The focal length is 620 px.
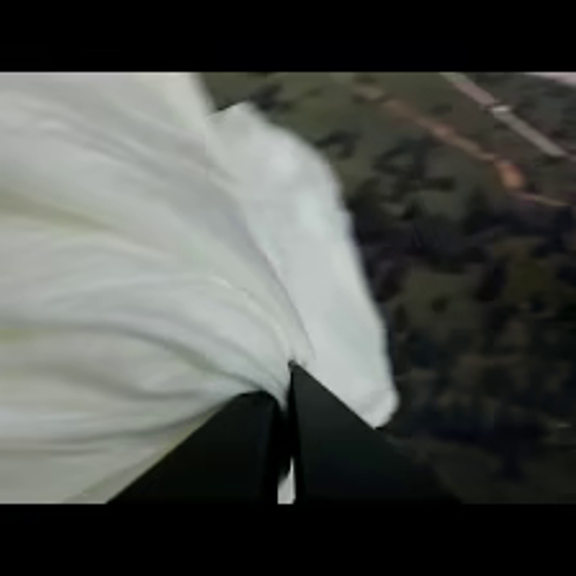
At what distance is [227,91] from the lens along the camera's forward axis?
33.0 centimetres

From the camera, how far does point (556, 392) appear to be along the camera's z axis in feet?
1.103
